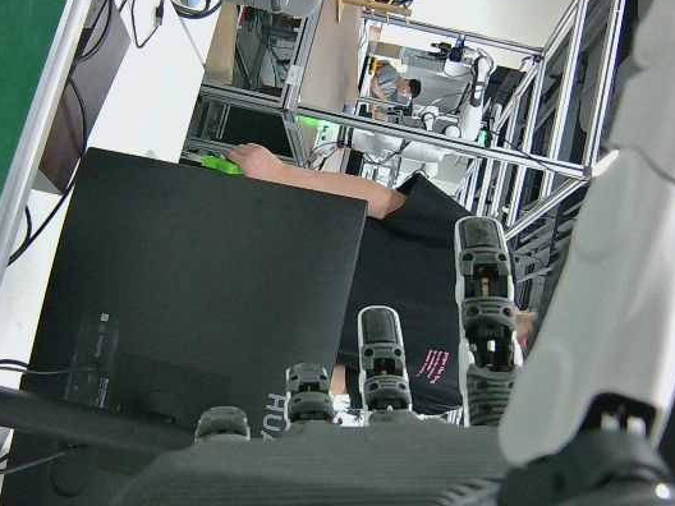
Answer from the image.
Input: Distance between point x=349, y=182 and point x=431, y=460 please
(A) 69.2 cm
(B) 112.0 cm
Output: (B)
Input: Depth to point x=431, y=460, please.
(A) 8.5 cm
(B) 5.9 cm
Output: (A)
Input: Please report the distance between the lens and point x=620, y=104.
(A) 7.3 cm
(B) 4.1 cm
(C) 2.3 cm
Output: (A)
Input: Need to know the nearer one: point x=349, y=182 or point x=494, y=235.
(A) point x=494, y=235
(B) point x=349, y=182
Output: (A)
